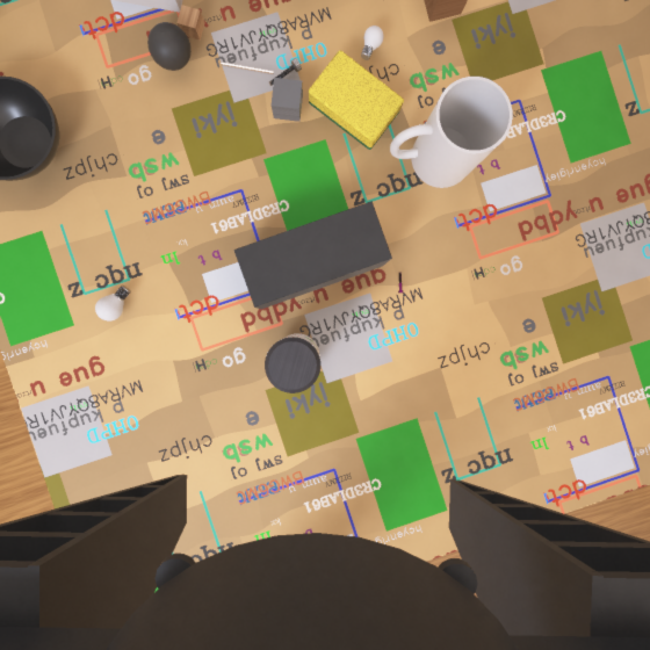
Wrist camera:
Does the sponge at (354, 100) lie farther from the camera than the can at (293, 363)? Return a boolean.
true

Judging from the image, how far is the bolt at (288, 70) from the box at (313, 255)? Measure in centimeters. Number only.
24

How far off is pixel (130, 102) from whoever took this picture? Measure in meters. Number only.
0.54

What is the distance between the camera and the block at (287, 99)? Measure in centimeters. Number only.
51

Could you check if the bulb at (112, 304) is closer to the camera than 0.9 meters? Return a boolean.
true

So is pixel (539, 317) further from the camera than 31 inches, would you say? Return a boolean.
false

